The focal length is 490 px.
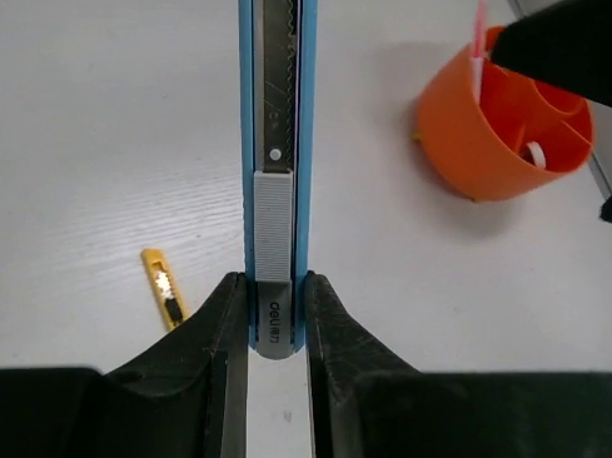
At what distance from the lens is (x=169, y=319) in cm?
33.4

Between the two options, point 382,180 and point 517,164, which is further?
point 382,180

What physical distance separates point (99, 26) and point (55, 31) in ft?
0.109

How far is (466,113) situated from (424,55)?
0.154 m

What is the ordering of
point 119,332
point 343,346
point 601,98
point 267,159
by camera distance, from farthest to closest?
point 119,332, point 601,98, point 267,159, point 343,346

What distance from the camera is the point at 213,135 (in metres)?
0.398

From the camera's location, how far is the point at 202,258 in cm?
36.4

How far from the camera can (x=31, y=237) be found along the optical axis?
32.0 cm

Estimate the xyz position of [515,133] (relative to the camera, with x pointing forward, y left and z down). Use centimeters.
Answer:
(42.3, -18.0, -8.3)

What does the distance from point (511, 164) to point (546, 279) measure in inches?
6.48

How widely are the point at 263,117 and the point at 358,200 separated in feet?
1.059

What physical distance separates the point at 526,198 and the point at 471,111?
0.173 metres

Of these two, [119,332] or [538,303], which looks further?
[538,303]

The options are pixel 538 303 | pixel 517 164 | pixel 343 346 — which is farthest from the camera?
pixel 538 303

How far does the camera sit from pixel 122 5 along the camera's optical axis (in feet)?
1.315

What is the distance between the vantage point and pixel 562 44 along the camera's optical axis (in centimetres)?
16.8

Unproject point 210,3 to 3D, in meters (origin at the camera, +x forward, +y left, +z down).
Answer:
(0.438, 0.086, -0.203)

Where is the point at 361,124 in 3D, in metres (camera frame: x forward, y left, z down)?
(0.467, -0.052, -0.099)

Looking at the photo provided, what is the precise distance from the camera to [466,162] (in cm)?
43.2

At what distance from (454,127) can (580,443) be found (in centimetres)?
42.2

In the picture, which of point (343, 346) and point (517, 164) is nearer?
point (343, 346)

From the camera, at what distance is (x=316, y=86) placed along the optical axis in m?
0.455

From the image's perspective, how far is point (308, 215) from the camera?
13.2cm
